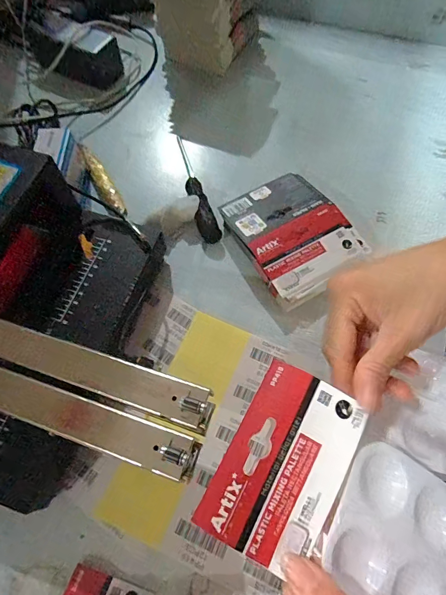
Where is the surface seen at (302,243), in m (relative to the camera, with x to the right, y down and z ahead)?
(0.082, -0.056, 0.368)

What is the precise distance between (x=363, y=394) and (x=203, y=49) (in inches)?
20.41

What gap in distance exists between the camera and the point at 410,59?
53.8cm

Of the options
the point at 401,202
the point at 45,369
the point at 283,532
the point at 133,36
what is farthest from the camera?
the point at 133,36

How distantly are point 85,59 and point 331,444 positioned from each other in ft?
1.835

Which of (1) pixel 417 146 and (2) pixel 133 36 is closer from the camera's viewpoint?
(1) pixel 417 146

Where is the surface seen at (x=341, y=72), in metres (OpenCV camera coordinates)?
(0.175, -0.333, 0.530)

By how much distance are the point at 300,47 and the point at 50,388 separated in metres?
0.596

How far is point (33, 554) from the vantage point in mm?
287

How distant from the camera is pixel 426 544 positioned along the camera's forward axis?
0.204m

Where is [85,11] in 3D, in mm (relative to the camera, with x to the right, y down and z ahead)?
(-219, -456, 571)

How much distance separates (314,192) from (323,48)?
0.312 meters

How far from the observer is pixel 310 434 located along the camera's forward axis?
20.4 cm

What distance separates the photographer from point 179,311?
374 mm

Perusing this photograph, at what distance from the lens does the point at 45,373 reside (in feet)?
0.788

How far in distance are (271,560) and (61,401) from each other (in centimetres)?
15.4

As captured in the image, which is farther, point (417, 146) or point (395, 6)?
point (395, 6)

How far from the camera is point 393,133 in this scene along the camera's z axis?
477mm

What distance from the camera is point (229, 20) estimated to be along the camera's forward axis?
0.491m

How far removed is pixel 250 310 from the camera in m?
0.373

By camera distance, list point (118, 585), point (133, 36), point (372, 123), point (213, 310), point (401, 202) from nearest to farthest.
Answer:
point (118, 585) < point (213, 310) < point (401, 202) < point (372, 123) < point (133, 36)

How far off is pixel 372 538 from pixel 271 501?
0.202 feet

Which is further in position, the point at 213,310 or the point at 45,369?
the point at 213,310
